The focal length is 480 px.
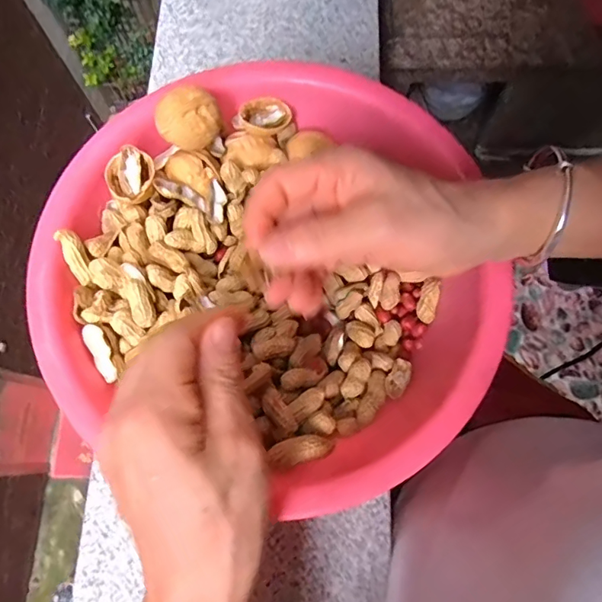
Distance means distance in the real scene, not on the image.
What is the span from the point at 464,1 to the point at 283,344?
2.189 ft

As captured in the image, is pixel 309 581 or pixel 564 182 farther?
pixel 309 581

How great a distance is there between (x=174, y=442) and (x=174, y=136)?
192 mm

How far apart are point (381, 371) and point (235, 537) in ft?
0.51

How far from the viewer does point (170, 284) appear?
281mm

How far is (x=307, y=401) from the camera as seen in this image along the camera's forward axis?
0.28 meters

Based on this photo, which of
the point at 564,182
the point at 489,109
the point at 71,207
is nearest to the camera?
the point at 564,182

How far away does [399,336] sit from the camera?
0.32 metres

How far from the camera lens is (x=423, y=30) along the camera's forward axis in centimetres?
67.3

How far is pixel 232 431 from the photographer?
17.9 cm

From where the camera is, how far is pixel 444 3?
0.70 meters

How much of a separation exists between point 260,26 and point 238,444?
38.4 centimetres

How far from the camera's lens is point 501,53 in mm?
609

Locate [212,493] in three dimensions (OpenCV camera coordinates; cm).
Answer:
(-3.1, 6.7, 16.7)

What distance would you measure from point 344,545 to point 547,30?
2.369ft

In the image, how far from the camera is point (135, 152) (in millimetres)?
294

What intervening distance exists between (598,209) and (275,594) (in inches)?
11.05

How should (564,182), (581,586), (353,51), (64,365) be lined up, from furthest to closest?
(353,51), (64,365), (564,182), (581,586)

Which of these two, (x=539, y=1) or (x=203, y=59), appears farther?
(x=539, y=1)

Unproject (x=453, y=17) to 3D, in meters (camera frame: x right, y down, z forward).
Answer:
(0.217, -0.404, 0.685)

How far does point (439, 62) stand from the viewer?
0.61 metres

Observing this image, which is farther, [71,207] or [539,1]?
[539,1]

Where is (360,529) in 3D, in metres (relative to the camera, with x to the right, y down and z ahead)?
(0.038, 0.146, 0.305)
